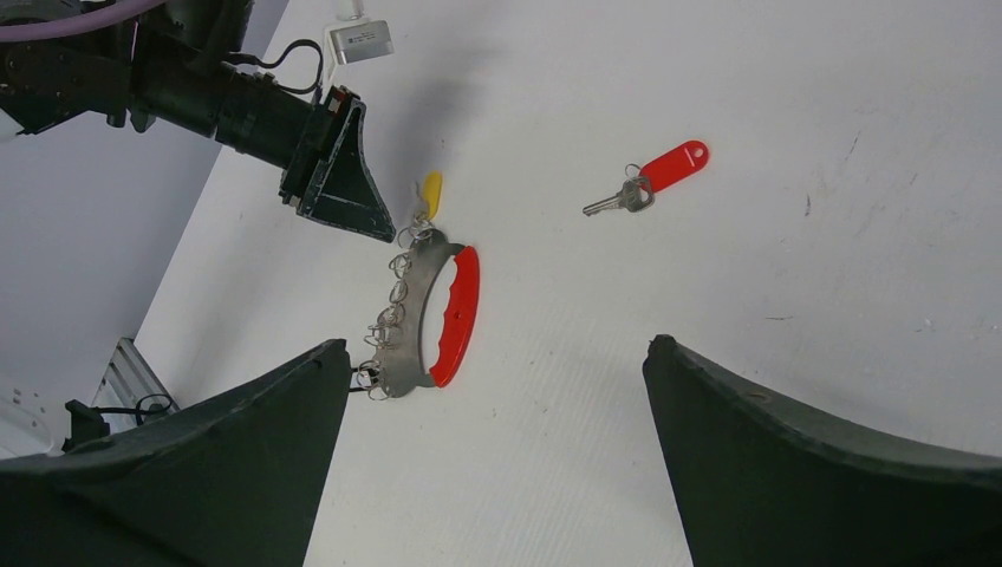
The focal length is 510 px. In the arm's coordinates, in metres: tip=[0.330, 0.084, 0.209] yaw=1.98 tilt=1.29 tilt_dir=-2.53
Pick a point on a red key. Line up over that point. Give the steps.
Red key: at (687, 158)
Where the gripper would land: (687, 411)
Gap right in the image ~ 0.021 m
Gap up in the image ~ 0.164 m
Image right, in the arm's axes = (cos(yaw), sin(yaw)) = (cos(1.98), sin(1.98)) = (-0.398, 0.917)
Image up, in the arm's axes = (-sin(yaw), cos(yaw)) = (-0.917, -0.398)
Move = gap right * image right + gap up * image up = 0.021 * (-0.398, 0.917) + 0.164 * (-0.917, -0.398) = (-0.159, -0.046) m
Goal = tip + move = (0.330, 0.084) + (-0.159, -0.046) = (0.171, 0.038) m
Distance to move = sqrt((-0.159)**2 + (-0.046)**2) = 0.166 m
Lined up to begin with (within 0.02 m)? 0.166 >= 0.02, so no
